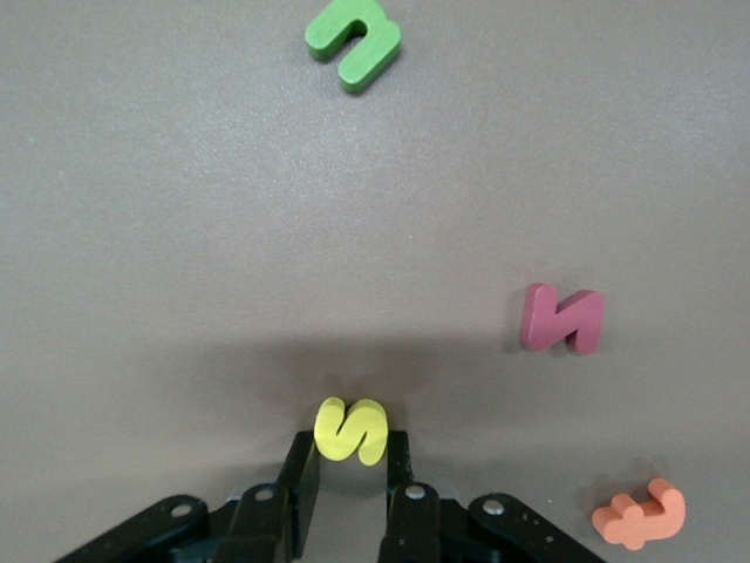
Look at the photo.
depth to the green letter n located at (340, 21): 0.139 m
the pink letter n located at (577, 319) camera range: 0.152 m
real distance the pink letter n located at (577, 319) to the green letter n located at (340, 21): 0.122 m
